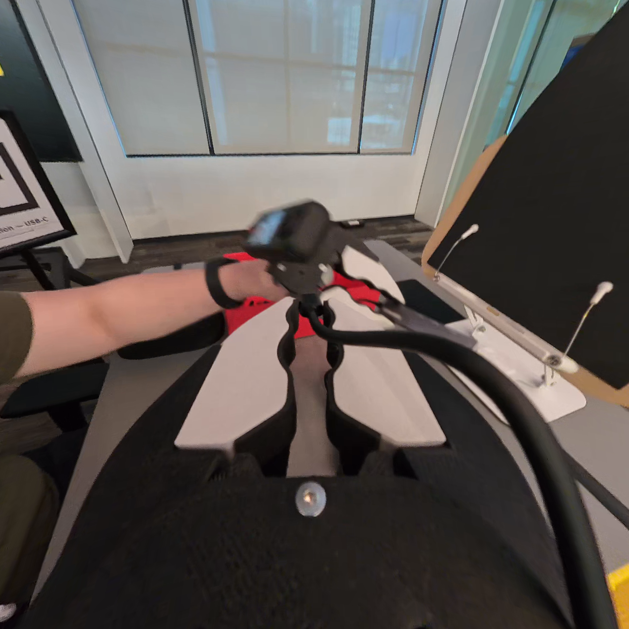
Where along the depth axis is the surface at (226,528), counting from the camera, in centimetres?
4.6 centimetres.
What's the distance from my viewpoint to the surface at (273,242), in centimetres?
19.5 centimetres.
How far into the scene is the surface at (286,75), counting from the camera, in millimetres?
2363 millimetres.
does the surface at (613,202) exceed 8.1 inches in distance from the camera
Yes.
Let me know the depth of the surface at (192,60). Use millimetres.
2105 millimetres.
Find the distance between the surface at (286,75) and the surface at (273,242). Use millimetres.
3017 millimetres.
